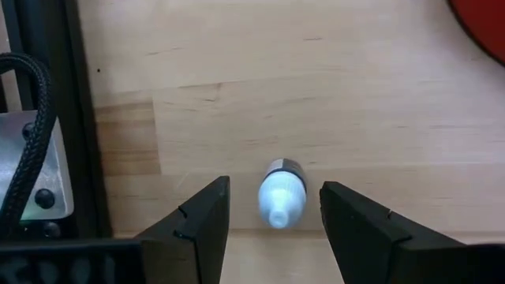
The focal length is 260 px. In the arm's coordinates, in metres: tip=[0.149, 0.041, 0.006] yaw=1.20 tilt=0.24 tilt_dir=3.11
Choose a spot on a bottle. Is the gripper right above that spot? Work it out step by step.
Bottle: at (282, 189)
Where the gripper would land: (278, 189)
Offset right in the picture ≈ 0.001 m
Offset up in the picture ≈ 0.006 m
Picture right, in the arm's axes = (cos(yaw), sin(yaw)) = (cos(1.20), sin(1.20)) = (0.362, 0.932)
Picture up, in the arm's axes = (-sin(yaw), cos(yaw)) = (-0.932, 0.362)
Move = offset right * picture right + offset up * picture up = 0.001 * (0.362, 0.932) + 0.006 * (-0.932, 0.362) = (-0.005, 0.003) m
New position = tip + move = (0.149, 0.041) + (-0.005, 0.003) = (0.144, 0.044) m
Length of the move = sqrt((-0.005)^2 + 0.003^2) = 0.006 m
Lined up (within 0.02 m)? 0.006 < 0.02, so yes
